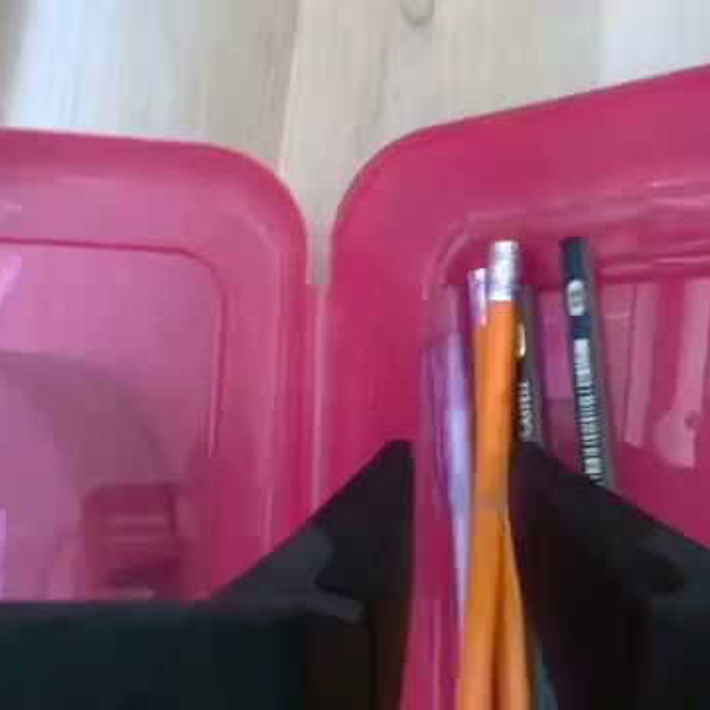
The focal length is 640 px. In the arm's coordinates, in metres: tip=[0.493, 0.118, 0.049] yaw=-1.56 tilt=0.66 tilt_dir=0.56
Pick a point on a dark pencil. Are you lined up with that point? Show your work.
Dark pencil: at (582, 375)
Going straight down, the gripper lands at: (522, 477)
Offset right in the picture ≈ 0.016 m
Offset up in the picture ≈ 0.021 m
Picture right, in the arm's axes = (cos(yaw), sin(yaw)) = (cos(-1.56), sin(-1.56)) = (0.011, -1.000)
Picture up, in the arm's axes = (-sin(yaw), cos(yaw)) = (1.000, 0.011)
Move = offset right * picture right + offset up * picture up = 0.016 * (0.011, -1.000) + 0.021 * (1.000, 0.011) = (0.021, -0.016) m
Goal = tip + move = (0.493, 0.118) + (0.021, -0.016) = (0.514, 0.102) m
Length of the move = sqrt(0.021^2 + (-0.016)^2) = 0.026 m
Lined up (within 0.02 m)? 0.026 >= 0.02, so no
